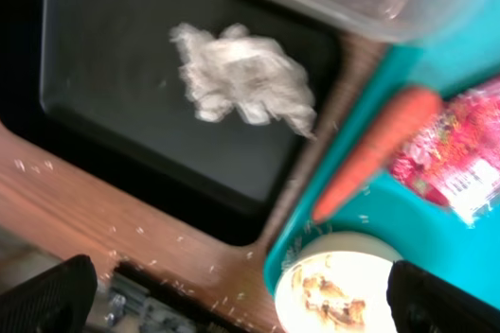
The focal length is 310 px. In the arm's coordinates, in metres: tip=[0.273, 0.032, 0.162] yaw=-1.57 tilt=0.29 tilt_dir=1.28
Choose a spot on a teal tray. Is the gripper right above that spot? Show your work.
Teal tray: pixel (484, 256)
Going straight down, the gripper lands at: (298, 134)
Error right in the picture ≈ 0.151 m
Error up in the picture ≈ -0.087 m
Picture right, in the arm's axes = (cos(yaw), sin(yaw)) = (cos(-1.57), sin(-1.57)) = (0.001, -1.000)
Picture up, in the arm's axes = (-sin(yaw), cos(yaw)) = (1.000, 0.001)
Move = error right × picture right + error up × picture up = 0.151 × (0.001, -1.000) + (-0.087) × (1.000, 0.001) = (-0.087, -0.151) m
Target = tip + move = (0.273, 0.032) + (-0.087, -0.151) = (0.186, -0.119) m
Distance to move = √((-0.087)² + (-0.151)²) = 0.174 m
Lined up (within 0.02 m)? 0.174 ≥ 0.02, so no
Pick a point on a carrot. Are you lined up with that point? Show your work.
Carrot: pixel (408, 111)
Going straight down, the gripper lands at: (298, 134)
Error right in the picture ≈ 0.070 m
Error up in the picture ≈ 0.028 m
Picture right, in the arm's axes = (cos(yaw), sin(yaw)) = (cos(-1.57), sin(-1.57)) = (0.001, -1.000)
Picture up, in the arm's axes = (-sin(yaw), cos(yaw)) = (1.000, 0.001)
Move = error right × picture right + error up × picture up = 0.070 × (0.001, -1.000) + 0.028 × (1.000, 0.001) = (0.028, -0.070) m
Target = tip + move = (0.273, 0.032) + (0.028, -0.070) = (0.301, -0.038) m
Distance to move = √(0.028² + (-0.070)²) = 0.075 m
Lined up (within 0.02 m)? 0.075 ≥ 0.02, so no
